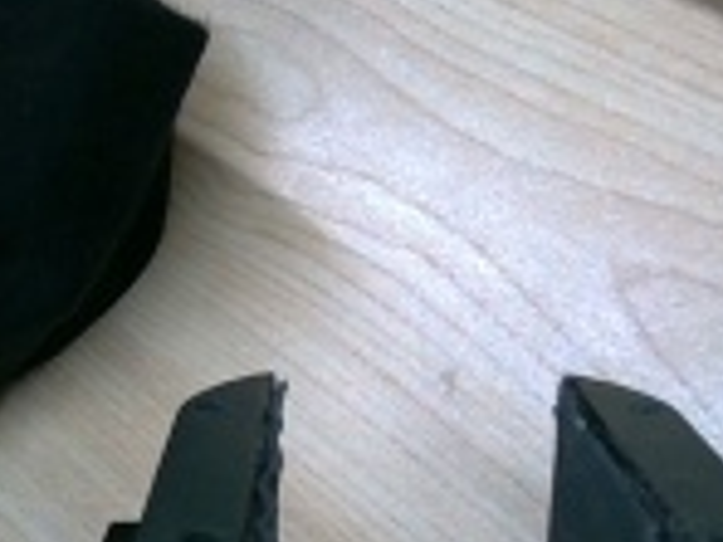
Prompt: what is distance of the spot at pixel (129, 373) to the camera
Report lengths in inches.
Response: 6.2 inches

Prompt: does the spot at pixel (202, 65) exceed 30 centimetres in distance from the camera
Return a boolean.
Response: false

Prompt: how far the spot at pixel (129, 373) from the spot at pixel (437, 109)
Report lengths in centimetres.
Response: 5.9 centimetres

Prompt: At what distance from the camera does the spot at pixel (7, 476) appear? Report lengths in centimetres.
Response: 15.6 centimetres

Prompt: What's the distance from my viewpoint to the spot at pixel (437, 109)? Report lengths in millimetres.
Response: 159 millimetres

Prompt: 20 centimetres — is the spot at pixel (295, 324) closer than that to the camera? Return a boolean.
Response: true

